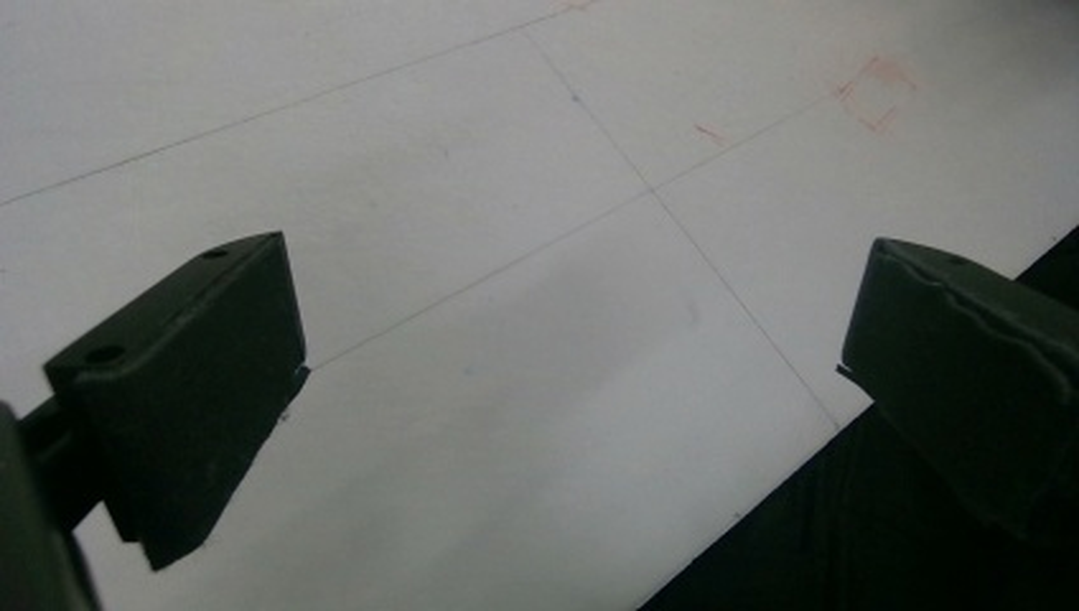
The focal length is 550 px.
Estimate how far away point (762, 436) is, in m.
0.178
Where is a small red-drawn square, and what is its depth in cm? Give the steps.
Pixel: (876, 92)
Endpoints: (857, 71), (895, 109)
Apparent size = sqrt((895 - 857)^2 + (109 - 71)^2) = 54 px
True size: about 2.5 cm
Distance = focal length * true size / apparent size = 550 * 2.5 / 54 = 25.5 cm
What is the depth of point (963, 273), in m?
0.073
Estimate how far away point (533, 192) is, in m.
0.199
